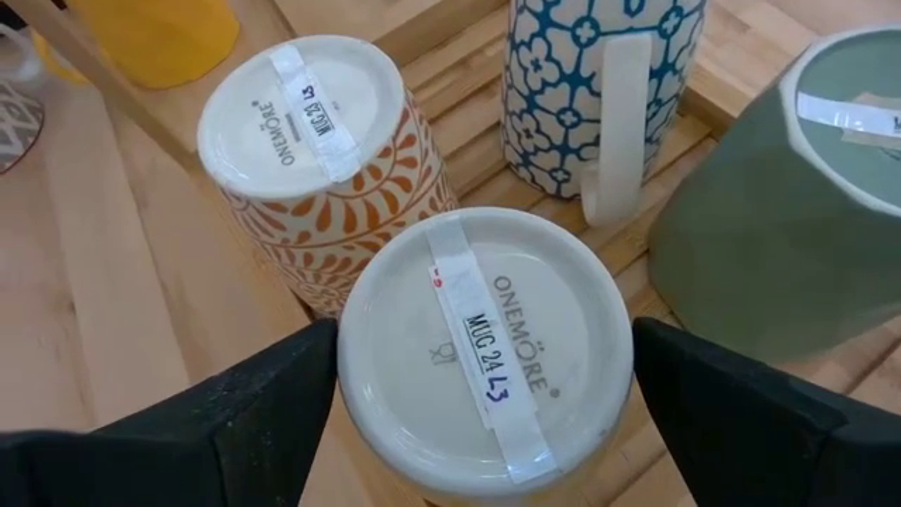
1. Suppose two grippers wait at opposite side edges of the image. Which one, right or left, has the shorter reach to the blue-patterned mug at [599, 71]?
right
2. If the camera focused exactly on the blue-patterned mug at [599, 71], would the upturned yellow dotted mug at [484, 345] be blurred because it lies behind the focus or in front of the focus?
in front of the focus
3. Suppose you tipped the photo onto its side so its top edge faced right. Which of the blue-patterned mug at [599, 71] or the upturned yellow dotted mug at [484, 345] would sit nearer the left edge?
the upturned yellow dotted mug
